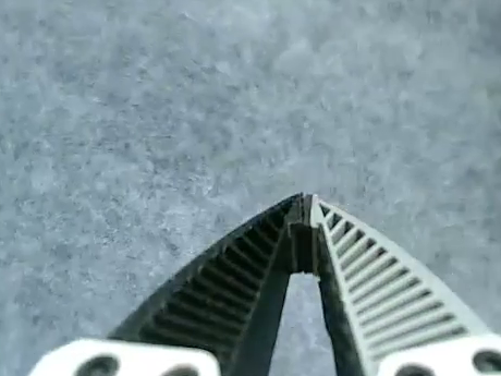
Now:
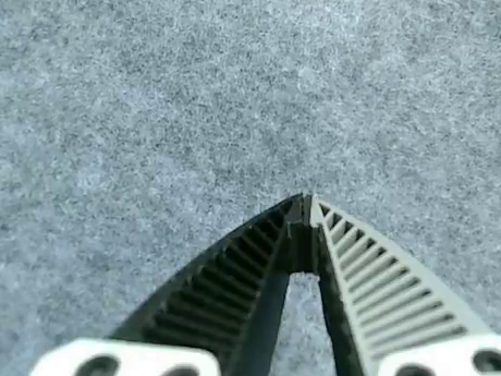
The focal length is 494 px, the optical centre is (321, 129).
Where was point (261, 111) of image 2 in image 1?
[188, 105]
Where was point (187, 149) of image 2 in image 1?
[126, 145]
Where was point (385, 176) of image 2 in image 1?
[298, 149]
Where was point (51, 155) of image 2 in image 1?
[6, 163]
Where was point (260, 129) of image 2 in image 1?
[189, 120]
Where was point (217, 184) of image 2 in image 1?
[156, 173]
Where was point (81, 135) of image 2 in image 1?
[30, 143]
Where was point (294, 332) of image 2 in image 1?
hidden
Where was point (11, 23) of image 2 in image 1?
out of view
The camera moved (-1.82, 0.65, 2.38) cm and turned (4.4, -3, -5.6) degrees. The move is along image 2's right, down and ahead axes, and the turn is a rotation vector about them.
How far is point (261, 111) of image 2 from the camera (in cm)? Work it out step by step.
In image 1: (188, 105)
Lens distortion: small
Without the rotation = (188, 105) rotated by (-4.4, 3, 5.6) degrees = (217, 132)
Shift in x = 217 - 261 = -44 px
Pixels from centre = 217 - 321 = -104 px
Depth = (focal length × move right - pixels from centre × move ahead) / shift = (494 × (-1.82) - (-104) × 2.38) / (-44) = (-899.08 - (-247.52)) / (-44) = -651.56 / (-44) = 14.8 cm
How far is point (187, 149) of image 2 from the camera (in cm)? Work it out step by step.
In image 1: (126, 145)
Lens distortion: small
Without the rotation = (126, 145) rotated by (-4.4, 3, 5.6) degrees = (152, 165)
Shift in x = 152 - 187 = -35 px
Pixels from centre = 152 - 321 = -169 px
Depth = (focal length × move right - pixels from centre × move ahead) / shift = (494 × (-1.82) - (-169) × 2.38) / (-35) = (-899.08 - (-402.22)) / (-35) = -496.86 / (-35) = 14.2 cm
